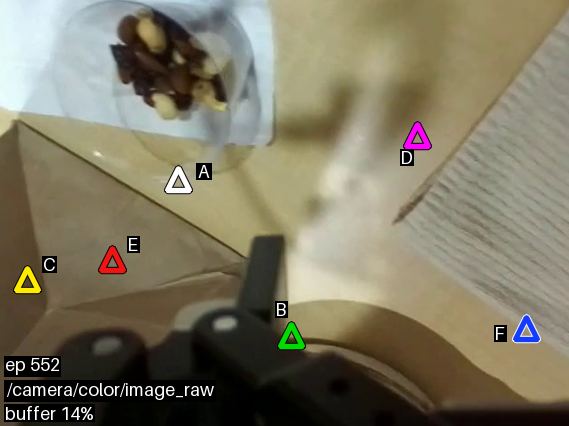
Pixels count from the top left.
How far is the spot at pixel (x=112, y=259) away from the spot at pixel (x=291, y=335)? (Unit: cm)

13.1 cm.

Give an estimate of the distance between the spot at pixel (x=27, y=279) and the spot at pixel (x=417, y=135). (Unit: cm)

25.7 cm.

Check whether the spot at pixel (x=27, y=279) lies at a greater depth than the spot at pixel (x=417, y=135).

Yes.

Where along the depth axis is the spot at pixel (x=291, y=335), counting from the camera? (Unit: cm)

46.7 cm.

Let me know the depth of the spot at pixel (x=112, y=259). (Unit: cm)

44.6 cm.

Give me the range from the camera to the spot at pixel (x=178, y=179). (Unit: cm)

43.2 cm.

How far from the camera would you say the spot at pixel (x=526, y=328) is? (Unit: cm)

39.4 cm.

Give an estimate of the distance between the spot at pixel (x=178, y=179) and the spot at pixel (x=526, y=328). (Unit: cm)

23.5 cm.

